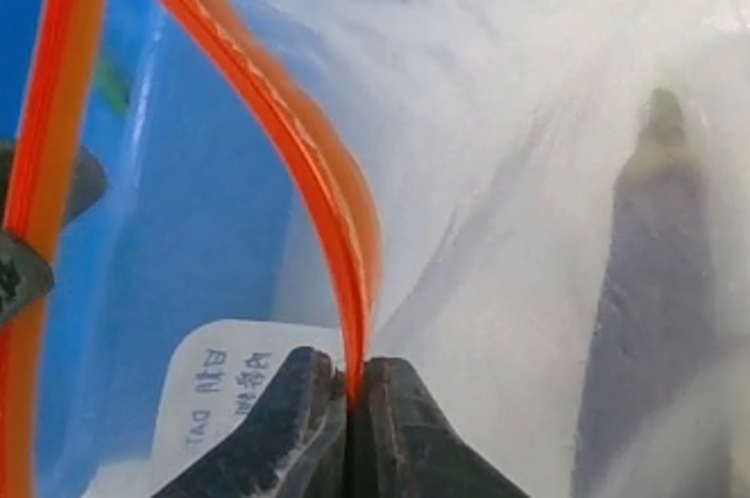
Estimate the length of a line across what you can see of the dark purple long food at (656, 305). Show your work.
Physical size ≈ 4.3 cm
Edge pixels: (601, 296), (715, 315)
Size in the image = √((715 − 601)² + (315 − 296)²) = 116 px
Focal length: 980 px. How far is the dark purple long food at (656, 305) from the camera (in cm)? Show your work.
Depth = focal length × physical size / size in the image = 980 × 4.3 / 116 = 36.3 cm
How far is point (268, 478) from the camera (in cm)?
9.6
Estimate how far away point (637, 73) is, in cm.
39.0
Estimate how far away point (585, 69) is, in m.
0.40
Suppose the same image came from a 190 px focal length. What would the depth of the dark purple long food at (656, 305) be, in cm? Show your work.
Depth = focal length × physical size / size in the image = 190 × 4.3 / 116 = 7.0 cm
